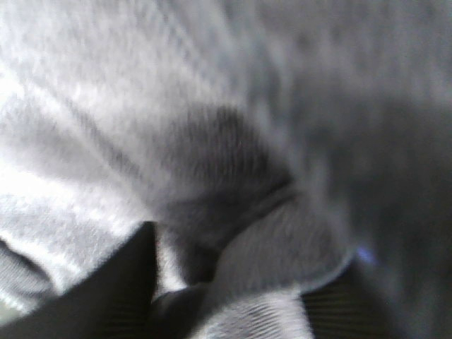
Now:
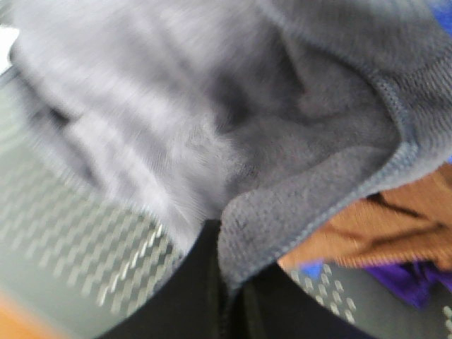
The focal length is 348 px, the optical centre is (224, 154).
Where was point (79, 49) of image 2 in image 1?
out of view
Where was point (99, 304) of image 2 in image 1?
out of view
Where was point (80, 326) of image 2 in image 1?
out of view
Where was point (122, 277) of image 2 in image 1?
out of view
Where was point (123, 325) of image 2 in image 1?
on the gripper
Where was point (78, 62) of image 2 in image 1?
out of view
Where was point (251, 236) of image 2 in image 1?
moved
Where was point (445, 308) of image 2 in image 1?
out of view
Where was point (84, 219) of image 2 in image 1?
out of view
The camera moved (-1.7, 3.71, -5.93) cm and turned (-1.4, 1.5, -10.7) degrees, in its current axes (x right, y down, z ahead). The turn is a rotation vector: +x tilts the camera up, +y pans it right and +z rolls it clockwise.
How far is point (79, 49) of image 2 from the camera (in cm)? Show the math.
Same point in image 1: out of view, so can't triangulate
Depth ≈ 18.5 cm
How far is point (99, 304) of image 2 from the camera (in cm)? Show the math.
Same point in image 1: out of view, so can't triangulate
Depth ≈ 19.6 cm
